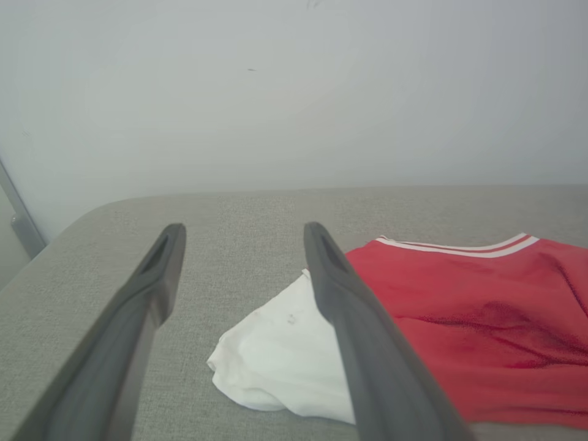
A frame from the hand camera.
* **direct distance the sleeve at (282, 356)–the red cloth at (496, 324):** 6.0 inches
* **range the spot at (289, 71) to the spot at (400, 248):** 14.7 inches
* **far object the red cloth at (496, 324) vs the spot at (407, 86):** the spot at (407, 86)
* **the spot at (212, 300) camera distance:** 10.7 inches
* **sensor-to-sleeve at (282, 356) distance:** 9.0 inches
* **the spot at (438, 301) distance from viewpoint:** 9.2 inches
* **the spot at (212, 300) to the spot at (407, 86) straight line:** 19.4 inches
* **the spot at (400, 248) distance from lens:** 12.4 inches
